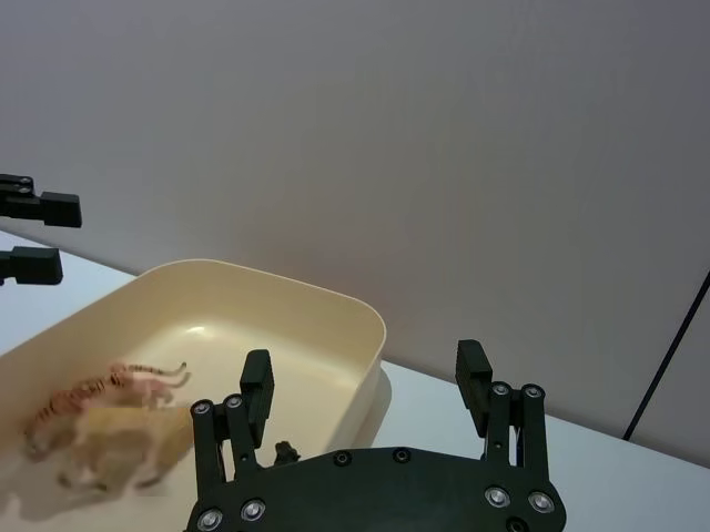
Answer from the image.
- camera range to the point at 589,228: 298 mm
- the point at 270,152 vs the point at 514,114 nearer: the point at 514,114
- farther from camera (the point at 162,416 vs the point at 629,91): the point at 162,416
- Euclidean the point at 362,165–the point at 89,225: 397 mm
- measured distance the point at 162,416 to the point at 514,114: 353 mm
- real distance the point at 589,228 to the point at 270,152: 259 mm
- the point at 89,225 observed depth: 548 mm
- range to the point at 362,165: 348 mm
